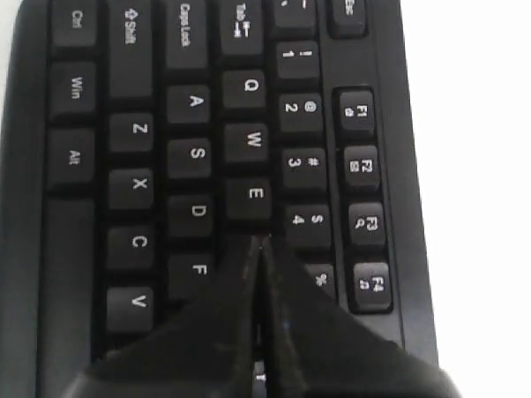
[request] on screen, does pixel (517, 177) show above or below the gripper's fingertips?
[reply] above
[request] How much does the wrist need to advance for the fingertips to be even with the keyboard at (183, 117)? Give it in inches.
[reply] about 1.7 inches
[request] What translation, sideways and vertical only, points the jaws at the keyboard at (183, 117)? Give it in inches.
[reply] left 1.0 inches, then up 1.5 inches
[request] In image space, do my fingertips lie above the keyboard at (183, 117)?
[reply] no
